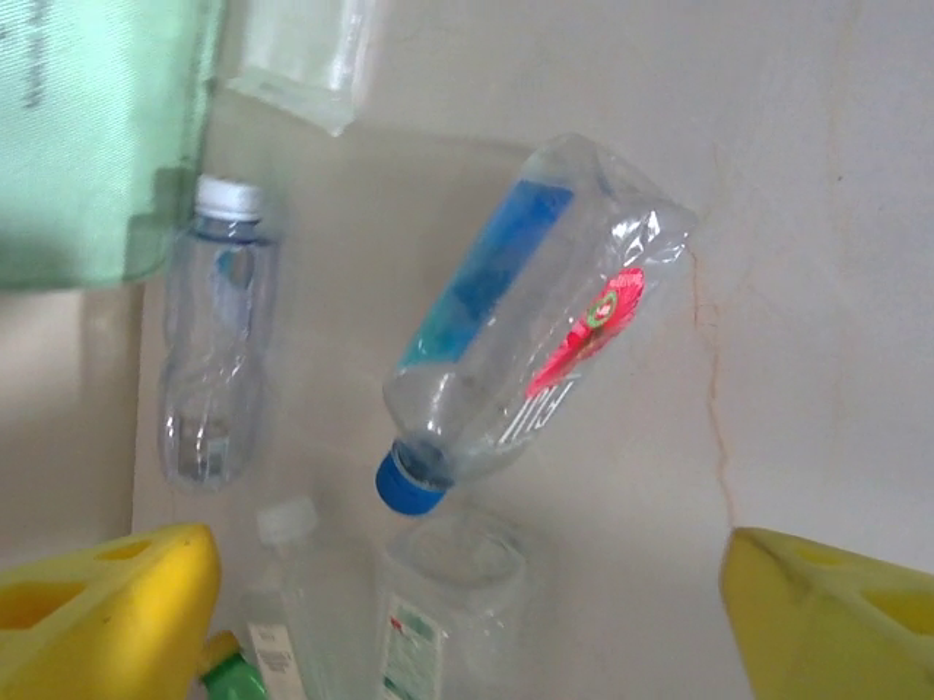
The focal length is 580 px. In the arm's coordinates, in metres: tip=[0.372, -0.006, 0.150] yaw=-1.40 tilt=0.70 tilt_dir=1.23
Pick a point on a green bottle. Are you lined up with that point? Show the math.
Green bottle: pixel (228, 678)
Going straight down, the gripper lands at: (698, 400)
Gap right in the image ≈ -0.260 m
Gap up in the image ≈ -0.210 m
Image right, in the arm's axes = (cos(yaw), sin(yaw)) = (cos(-1.40), sin(-1.40)) = (0.170, -0.985)
Image up, in the arm's axes = (-sin(yaw), cos(yaw)) = (0.985, 0.170)
Move = gap right · image right + gap up · image up = -0.260 · (0.170, -0.985) + (-0.210) · (0.985, 0.170) = (-0.251, 0.220) m
New position = tip + move = (0.372, -0.006) + (-0.251, 0.220) = (0.121, 0.214) m
Distance to move = √((-0.251)² + 0.220²) = 0.334 m
Lined up (within 0.02 m)? 0.334 ≥ 0.02, so no
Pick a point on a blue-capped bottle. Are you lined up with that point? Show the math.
Blue-capped bottle: pixel (565, 263)
Going straight down, the gripper lands at: (698, 400)
Gap right in the image ≈ -0.025 m
Gap up in the image ≈ 0.047 m
Image right, in the arm's axes = (cos(yaw), sin(yaw)) = (cos(-1.40), sin(-1.40)) = (0.170, -0.985)
Image up, in the arm's axes = (-sin(yaw), cos(yaw)) = (0.985, 0.170)
Move = gap right · image right + gap up · image up = -0.025 · (0.170, -0.985) + 0.047 · (0.985, 0.170) = (0.042, 0.033) m
New position = tip + move = (0.372, -0.006) + (0.042, 0.033) = (0.414, 0.027) m
Distance to move = √(0.042² + 0.033²) = 0.053 m
Lined up (within 0.02 m)? 0.053 ≥ 0.02, so no
